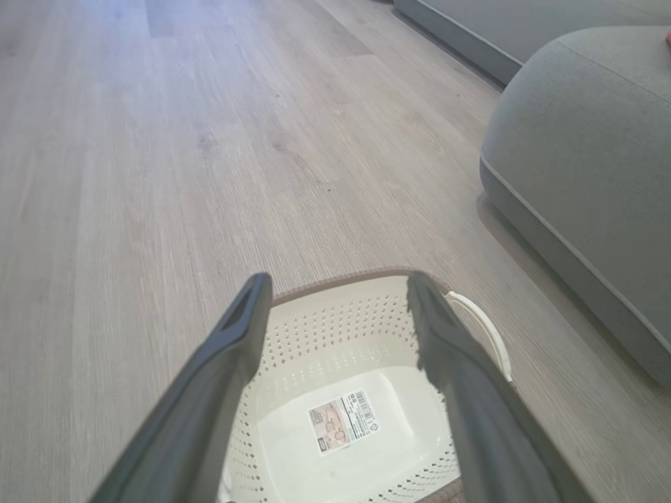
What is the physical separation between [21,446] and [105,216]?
40.1 centimetres

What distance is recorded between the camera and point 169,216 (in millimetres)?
683

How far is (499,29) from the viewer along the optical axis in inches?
40.00

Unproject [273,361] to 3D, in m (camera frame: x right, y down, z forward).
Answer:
(-0.087, 0.153, 0.481)

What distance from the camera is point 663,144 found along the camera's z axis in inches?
15.15

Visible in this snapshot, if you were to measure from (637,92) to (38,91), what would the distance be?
1359 millimetres

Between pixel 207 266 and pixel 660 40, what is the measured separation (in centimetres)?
80.6

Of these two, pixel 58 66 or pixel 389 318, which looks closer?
pixel 389 318

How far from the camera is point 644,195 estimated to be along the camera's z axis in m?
0.410

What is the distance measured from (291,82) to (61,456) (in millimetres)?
1030

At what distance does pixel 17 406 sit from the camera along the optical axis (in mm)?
459

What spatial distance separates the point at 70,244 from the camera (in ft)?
2.060

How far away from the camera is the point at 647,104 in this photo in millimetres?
400

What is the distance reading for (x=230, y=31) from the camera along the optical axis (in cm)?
128.7

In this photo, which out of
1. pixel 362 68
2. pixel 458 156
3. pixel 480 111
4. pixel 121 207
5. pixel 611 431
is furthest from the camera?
pixel 362 68

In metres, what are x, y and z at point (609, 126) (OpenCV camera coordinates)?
(0.371, -0.170, 0.434)

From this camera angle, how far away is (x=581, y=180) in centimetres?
48.1

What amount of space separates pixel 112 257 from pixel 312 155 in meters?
0.472

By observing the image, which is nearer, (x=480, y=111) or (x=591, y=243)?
(x=591, y=243)

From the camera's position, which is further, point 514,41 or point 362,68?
point 362,68

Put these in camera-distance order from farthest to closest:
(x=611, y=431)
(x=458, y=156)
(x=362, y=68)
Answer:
(x=362, y=68)
(x=458, y=156)
(x=611, y=431)

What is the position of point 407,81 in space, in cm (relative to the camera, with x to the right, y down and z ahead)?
(23.9, -57.0, 111.1)

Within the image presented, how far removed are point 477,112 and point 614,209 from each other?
67.3cm
